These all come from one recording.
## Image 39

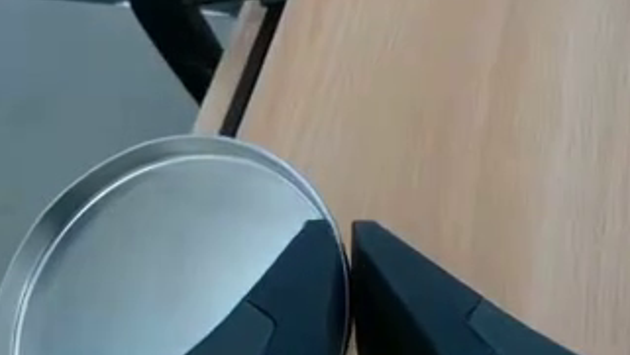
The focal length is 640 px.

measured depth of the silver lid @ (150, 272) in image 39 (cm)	12.1
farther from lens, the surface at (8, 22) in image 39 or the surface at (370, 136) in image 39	surface at (8, 22) in image 39
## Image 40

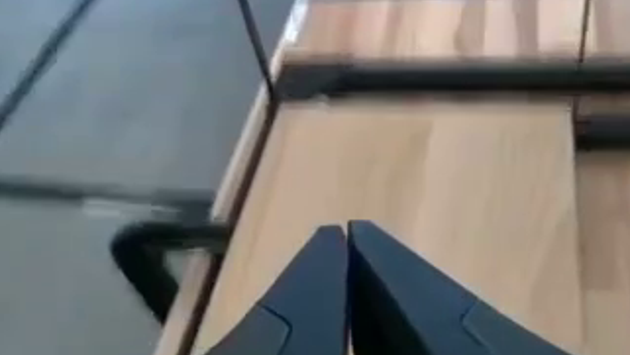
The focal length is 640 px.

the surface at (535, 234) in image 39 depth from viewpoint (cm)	18.9
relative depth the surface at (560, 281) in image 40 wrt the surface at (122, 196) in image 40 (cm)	-125.6
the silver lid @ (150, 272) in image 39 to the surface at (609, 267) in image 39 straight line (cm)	12.8
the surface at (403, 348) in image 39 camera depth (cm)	7.7
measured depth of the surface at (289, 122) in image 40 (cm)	43.5
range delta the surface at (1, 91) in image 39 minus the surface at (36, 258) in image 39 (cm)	129.8
